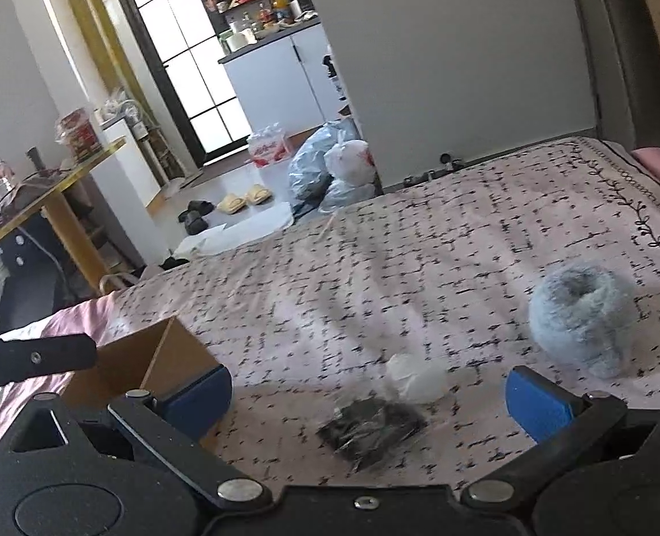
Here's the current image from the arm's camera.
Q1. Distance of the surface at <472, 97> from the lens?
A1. 1.4 m

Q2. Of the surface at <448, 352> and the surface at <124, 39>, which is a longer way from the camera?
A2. The surface at <124, 39>

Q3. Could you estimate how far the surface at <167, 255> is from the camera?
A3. 2.1 m

